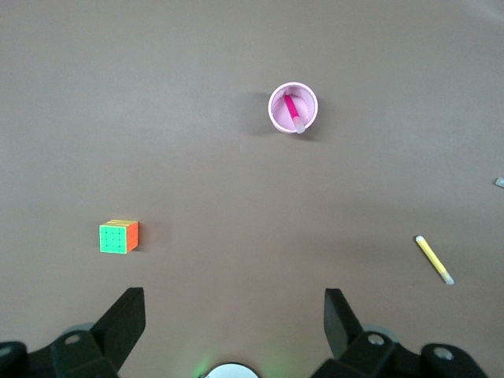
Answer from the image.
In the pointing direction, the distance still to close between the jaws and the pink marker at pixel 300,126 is 40.6cm.
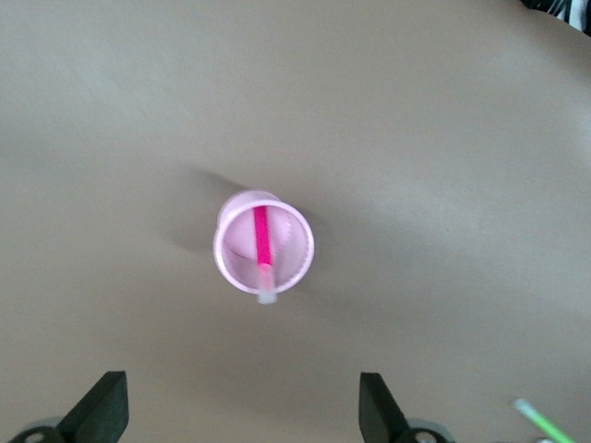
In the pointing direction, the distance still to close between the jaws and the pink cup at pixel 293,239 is 26.6cm.
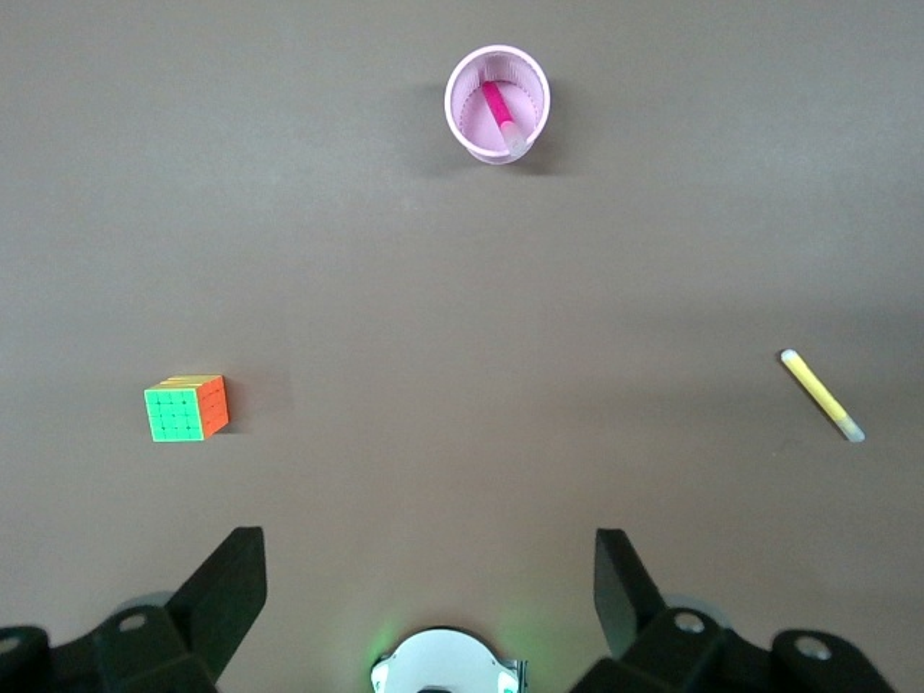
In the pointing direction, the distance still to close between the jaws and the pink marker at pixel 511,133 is 33.5cm.
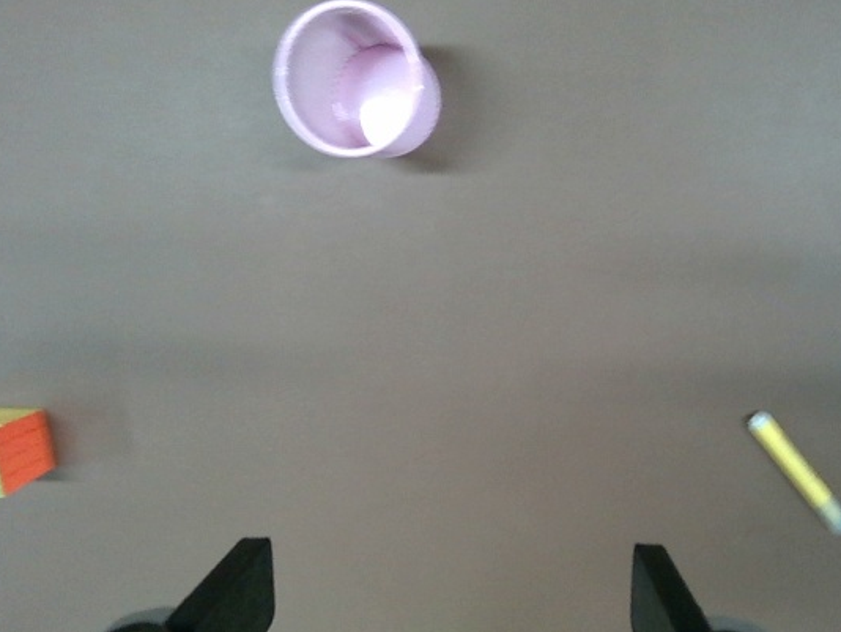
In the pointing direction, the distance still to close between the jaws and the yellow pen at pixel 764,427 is 33.5cm.
